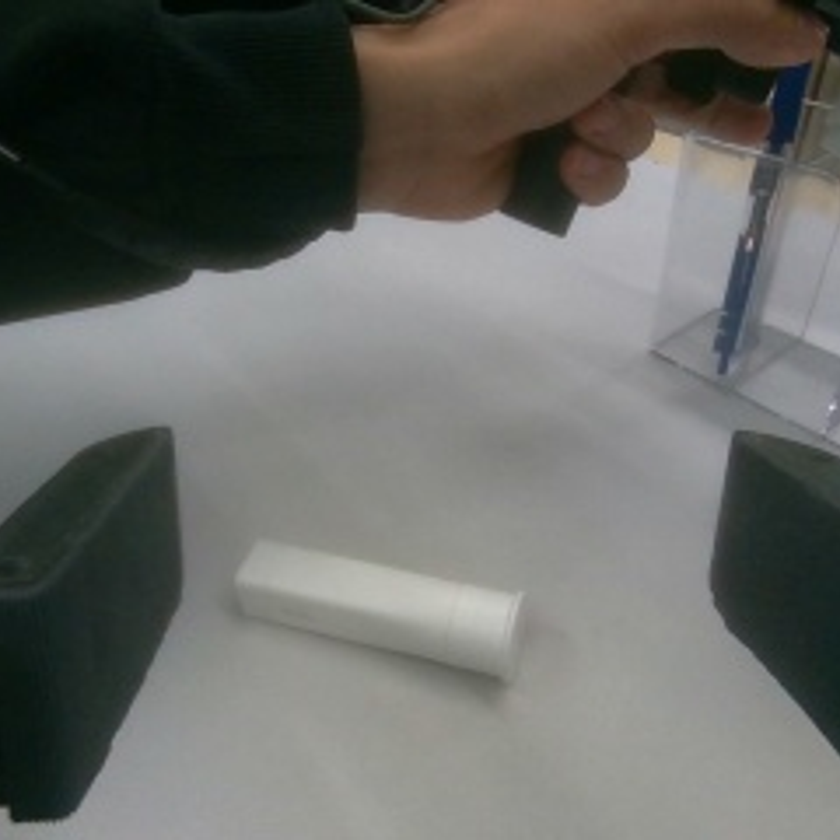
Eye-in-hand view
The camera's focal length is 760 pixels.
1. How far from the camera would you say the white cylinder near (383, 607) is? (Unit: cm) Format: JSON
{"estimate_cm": 22.5}
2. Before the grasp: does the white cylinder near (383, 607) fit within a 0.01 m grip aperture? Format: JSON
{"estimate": false}
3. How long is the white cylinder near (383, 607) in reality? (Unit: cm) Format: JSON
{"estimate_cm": 8.9}
